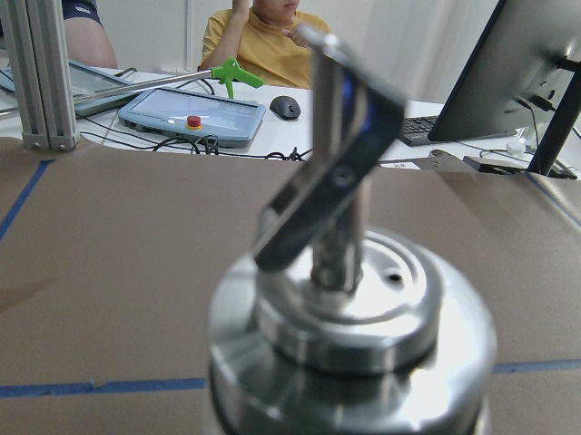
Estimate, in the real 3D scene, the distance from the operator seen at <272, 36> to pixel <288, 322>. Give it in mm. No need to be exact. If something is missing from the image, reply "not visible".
1451 millimetres
